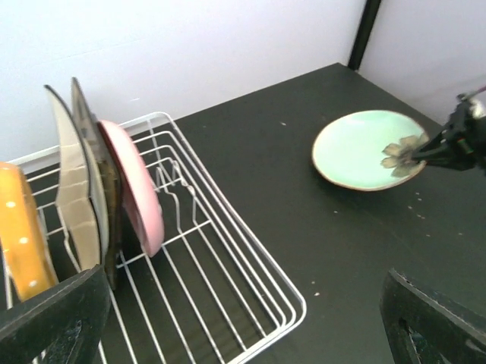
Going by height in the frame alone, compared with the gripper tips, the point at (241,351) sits lower.
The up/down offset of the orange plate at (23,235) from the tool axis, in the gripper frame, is 10.1 cm down.
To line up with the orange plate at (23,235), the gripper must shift left.
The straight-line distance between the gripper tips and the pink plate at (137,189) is 26.5 cm.
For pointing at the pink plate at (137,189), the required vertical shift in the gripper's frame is down.
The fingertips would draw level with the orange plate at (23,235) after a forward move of 16.6 cm.
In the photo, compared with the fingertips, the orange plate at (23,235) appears higher.
